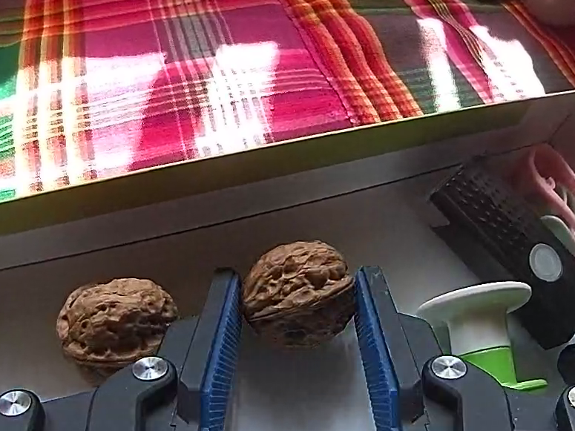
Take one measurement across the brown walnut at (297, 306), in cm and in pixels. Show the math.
True size ≈ 2.8 cm
Edge pixels: (297, 240), (297, 346)
Size in the image = 346 − 240 = 106 px
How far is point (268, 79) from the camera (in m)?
0.182
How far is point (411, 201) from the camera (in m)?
0.155
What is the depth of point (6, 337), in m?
0.108
